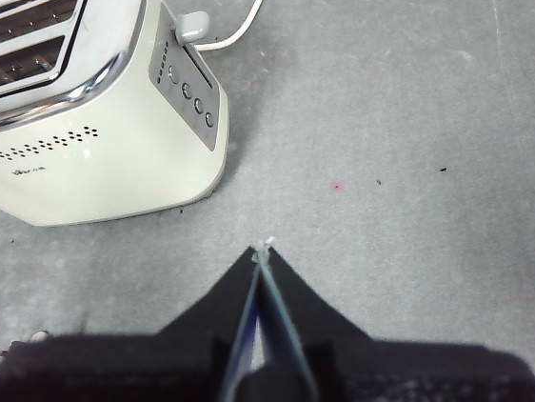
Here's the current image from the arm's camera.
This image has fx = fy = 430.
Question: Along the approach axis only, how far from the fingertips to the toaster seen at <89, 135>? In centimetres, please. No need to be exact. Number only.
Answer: 19

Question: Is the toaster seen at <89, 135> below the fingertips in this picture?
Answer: no

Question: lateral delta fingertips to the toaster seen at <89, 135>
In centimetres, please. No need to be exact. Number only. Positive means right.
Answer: -13

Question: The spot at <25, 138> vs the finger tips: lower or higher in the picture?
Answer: higher

